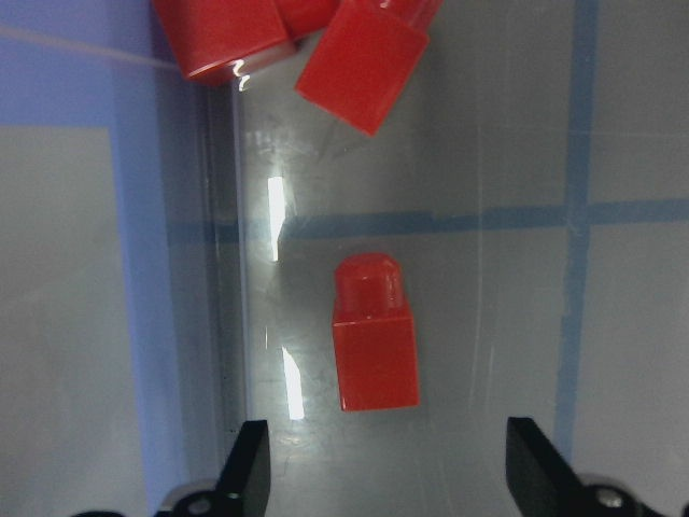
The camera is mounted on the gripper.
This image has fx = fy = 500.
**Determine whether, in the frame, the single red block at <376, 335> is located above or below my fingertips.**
Above

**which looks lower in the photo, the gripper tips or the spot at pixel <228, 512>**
The spot at pixel <228, 512>

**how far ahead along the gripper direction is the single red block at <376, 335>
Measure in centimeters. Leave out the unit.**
3.2

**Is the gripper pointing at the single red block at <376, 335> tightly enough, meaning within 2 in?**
Yes

